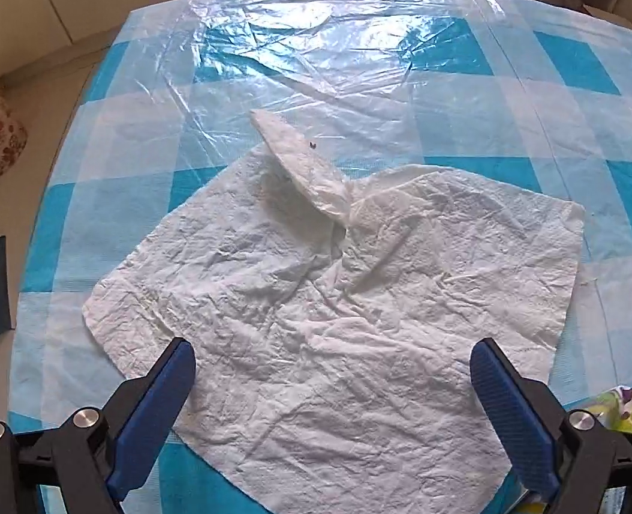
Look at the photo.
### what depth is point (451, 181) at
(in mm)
Approx. 145 mm

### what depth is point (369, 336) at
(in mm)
Approx. 124 mm

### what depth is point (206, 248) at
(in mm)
Approx. 138 mm

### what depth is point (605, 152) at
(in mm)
Approx. 150 mm

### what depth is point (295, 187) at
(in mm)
Approx. 143 mm

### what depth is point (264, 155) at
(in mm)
Approx. 152 mm

